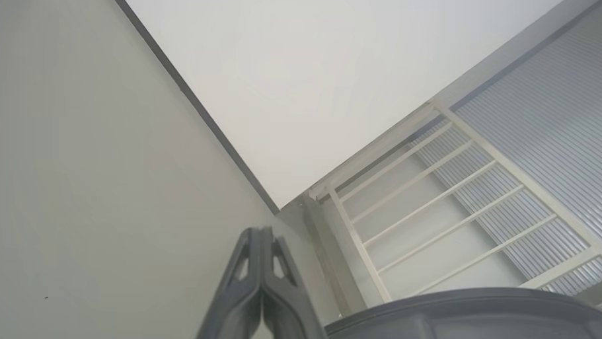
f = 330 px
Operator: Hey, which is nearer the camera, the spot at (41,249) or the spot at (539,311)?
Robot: The spot at (539,311)
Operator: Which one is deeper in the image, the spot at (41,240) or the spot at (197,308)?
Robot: The spot at (197,308)
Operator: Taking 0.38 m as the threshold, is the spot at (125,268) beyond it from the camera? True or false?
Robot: True
